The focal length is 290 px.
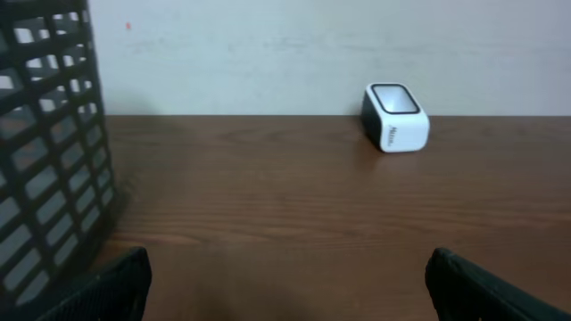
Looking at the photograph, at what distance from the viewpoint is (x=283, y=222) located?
0.344 metres

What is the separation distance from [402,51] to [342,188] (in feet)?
1.120

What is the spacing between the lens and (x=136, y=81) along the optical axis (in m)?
0.548

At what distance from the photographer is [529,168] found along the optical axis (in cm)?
47.6

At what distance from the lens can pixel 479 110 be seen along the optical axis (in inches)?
26.01

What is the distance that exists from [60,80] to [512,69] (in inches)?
30.66

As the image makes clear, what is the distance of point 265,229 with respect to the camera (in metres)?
0.333

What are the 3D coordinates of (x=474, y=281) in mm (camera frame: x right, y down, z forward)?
(47, 30, 71)

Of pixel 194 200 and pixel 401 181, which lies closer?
pixel 194 200

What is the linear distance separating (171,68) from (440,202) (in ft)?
1.662

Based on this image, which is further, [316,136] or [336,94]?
[336,94]

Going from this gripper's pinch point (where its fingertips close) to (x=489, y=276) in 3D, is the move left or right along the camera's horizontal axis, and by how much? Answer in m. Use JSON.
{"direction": "right", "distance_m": 0.051}

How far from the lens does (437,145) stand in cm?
53.2

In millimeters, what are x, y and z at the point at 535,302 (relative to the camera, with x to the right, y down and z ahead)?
(52, 30, 60)

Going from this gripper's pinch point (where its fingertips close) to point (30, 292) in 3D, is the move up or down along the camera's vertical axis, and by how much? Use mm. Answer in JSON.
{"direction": "down", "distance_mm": 59}

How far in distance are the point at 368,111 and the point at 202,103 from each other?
327 millimetres

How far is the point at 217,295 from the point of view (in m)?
0.262

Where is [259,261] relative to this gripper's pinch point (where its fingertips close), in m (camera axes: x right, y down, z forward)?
(-0.028, 0.069, 0.200)

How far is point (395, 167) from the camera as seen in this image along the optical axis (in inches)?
18.15

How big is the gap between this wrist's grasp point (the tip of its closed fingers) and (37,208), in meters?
0.200

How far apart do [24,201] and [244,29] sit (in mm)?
437

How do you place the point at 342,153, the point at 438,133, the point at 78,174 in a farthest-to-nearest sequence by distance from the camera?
the point at 438,133, the point at 342,153, the point at 78,174

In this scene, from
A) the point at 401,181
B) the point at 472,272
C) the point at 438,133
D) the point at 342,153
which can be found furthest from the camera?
the point at 438,133

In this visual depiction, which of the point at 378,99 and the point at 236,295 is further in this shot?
the point at 378,99

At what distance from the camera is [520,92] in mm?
647

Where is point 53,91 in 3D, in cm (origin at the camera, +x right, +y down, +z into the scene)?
(-16.8, -5.0, 20.6)

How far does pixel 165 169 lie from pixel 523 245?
18.40 inches
